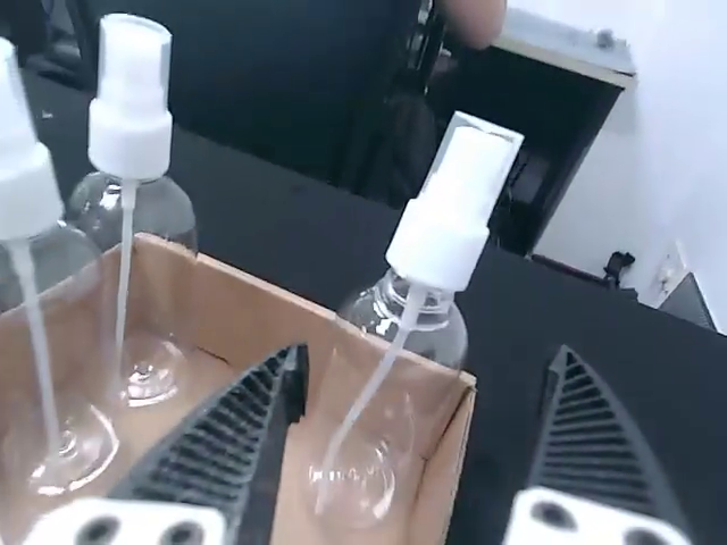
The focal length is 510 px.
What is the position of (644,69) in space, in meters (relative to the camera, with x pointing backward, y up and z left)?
(-1.216, 0.464, -0.675)

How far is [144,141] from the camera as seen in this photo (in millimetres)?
149

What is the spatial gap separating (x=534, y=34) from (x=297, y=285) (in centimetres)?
120.1

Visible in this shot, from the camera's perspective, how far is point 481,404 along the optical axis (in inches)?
9.66

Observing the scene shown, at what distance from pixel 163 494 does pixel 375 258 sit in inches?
9.41

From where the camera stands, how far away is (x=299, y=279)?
0.285 m

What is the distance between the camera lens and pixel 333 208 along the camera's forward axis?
13.39 inches

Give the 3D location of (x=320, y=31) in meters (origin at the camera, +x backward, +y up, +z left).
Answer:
(-0.727, 0.332, 0.051)

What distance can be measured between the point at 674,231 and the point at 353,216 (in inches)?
38.35

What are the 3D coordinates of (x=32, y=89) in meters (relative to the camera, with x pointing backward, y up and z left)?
(-0.374, 0.129, 0.235)

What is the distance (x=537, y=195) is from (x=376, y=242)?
1241 mm

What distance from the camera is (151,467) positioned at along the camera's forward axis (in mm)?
85

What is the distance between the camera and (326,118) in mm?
821

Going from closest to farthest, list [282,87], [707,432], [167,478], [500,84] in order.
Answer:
[167,478], [707,432], [282,87], [500,84]

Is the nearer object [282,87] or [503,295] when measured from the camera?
[503,295]

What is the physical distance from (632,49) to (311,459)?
1.360m

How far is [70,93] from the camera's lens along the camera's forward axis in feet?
1.252

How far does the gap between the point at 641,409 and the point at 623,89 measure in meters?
1.203

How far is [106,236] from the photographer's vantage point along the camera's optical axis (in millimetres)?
164

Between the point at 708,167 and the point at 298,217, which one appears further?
the point at 708,167

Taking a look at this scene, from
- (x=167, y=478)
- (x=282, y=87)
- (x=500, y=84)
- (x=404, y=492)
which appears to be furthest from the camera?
(x=500, y=84)

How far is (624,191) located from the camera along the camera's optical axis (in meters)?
1.288

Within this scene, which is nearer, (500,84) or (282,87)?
(282,87)
